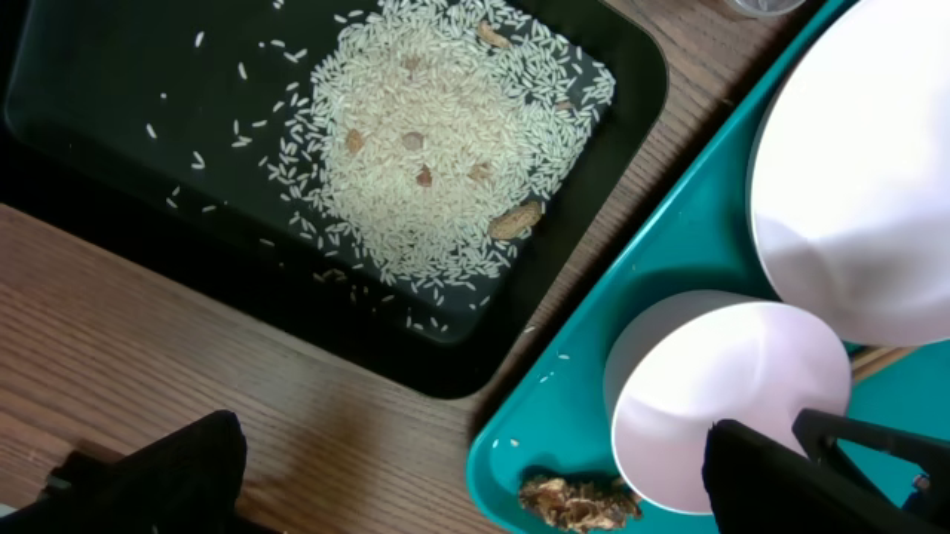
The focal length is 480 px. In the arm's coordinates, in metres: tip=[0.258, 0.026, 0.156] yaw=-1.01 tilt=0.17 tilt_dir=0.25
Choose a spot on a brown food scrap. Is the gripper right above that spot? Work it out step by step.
Brown food scrap: pixel (523, 217)
Spot straight below the gripper: (458, 244)
Error right in the image ≈ 0.032 m
Error up in the image ≈ 0.015 m
Image right, in the arm's axes = (cos(yaw), sin(yaw)) = (cos(-1.01), sin(-1.01)) = (0.532, -0.847)
Image up, in the arm's axes = (-sin(yaw), cos(yaw)) = (0.847, 0.532)
Move = error right × image right + error up × image up = 0.032 × (0.532, -0.847) + 0.015 × (0.847, 0.532) = (0.030, -0.019) m
New position = tip + move = (0.258, 0.026) + (0.030, -0.019) = (0.288, 0.007) m
Length of the move = √(0.030² + (-0.019)²) = 0.036 m
Lined up (within 0.02 m)? 0.036 ≥ 0.02, so no
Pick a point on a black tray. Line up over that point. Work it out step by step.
Black tray: pixel (97, 54)
Spot straight below the gripper: (458, 244)
Error right in the image ≈ -0.163 m
Error up in the image ≈ 0.089 m
Image right, in the arm's axes = (cos(yaw), sin(yaw)) = (cos(-1.01), sin(-1.01)) = (0.532, -0.847)
Image up, in the arm's axes = (-sin(yaw), cos(yaw)) = (0.847, 0.532)
Move = error right × image right + error up × image up = -0.163 × (0.532, -0.847) + 0.089 × (0.847, 0.532) = (-0.011, 0.185) m
New position = tip + move = (0.258, 0.026) + (-0.011, 0.185) = (0.247, 0.211) m
Length of the move = √((-0.011)² + 0.185²) = 0.185 m
Lined up already (within 0.02 m)? 0.185 ≥ 0.02, so no
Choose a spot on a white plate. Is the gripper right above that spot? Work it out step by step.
White plate: pixel (849, 198)
Spot straight below the gripper: (458, 244)
Error right in the image ≈ 0.203 m
Error up in the image ≈ 0.026 m
Image right, in the arm's axes = (cos(yaw), sin(yaw)) = (cos(-1.01), sin(-1.01)) = (0.532, -0.847)
Image up, in the arm's axes = (-sin(yaw), cos(yaw)) = (0.847, 0.532)
Move = error right × image right + error up × image up = 0.203 × (0.532, -0.847) + 0.026 × (0.847, 0.532) = (0.130, -0.158) m
New position = tip + move = (0.258, 0.026) + (0.130, -0.158) = (0.388, -0.132) m
Length of the move = √(0.130² + (-0.158)²) = 0.205 m
Lined up (within 0.02 m)? 0.205 ≥ 0.02, so no
